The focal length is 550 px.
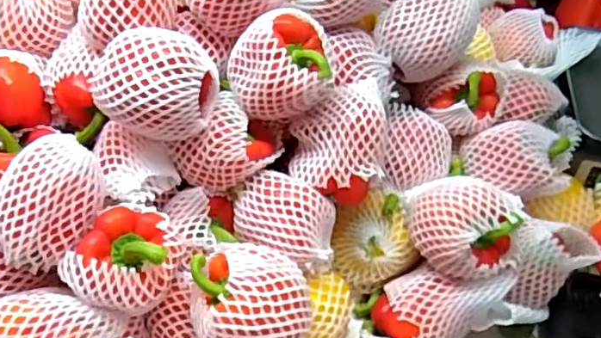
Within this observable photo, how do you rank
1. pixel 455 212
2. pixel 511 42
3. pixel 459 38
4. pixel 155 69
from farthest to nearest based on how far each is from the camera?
pixel 511 42
pixel 459 38
pixel 455 212
pixel 155 69

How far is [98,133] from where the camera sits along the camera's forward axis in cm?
55.5

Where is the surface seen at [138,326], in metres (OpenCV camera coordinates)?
(-0.157, 0.153, 0.524)

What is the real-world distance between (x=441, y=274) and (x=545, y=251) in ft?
0.34

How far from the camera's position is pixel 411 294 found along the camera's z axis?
0.56 m

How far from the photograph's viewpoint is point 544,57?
77.8 centimetres

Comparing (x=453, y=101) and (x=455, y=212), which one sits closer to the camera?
(x=455, y=212)

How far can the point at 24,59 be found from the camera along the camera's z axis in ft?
1.80

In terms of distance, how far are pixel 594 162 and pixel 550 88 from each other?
10.9 centimetres

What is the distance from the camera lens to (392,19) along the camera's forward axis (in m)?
0.60

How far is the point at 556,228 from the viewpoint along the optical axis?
581mm

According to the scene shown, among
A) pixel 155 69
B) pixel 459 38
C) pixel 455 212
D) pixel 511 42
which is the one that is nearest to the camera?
pixel 155 69

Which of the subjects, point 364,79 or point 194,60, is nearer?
point 194,60

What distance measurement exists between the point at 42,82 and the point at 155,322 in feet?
0.89

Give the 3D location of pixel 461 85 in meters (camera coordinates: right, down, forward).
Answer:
(0.178, -0.092, 0.618)

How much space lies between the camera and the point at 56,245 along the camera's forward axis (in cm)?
45.8

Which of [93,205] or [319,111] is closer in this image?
[93,205]

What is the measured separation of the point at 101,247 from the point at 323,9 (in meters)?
0.33

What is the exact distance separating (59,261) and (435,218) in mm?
355

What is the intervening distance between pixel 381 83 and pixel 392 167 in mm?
92

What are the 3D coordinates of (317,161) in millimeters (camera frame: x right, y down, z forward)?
(16, -8, 540)

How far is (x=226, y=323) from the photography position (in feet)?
1.45

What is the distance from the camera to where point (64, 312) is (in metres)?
0.44
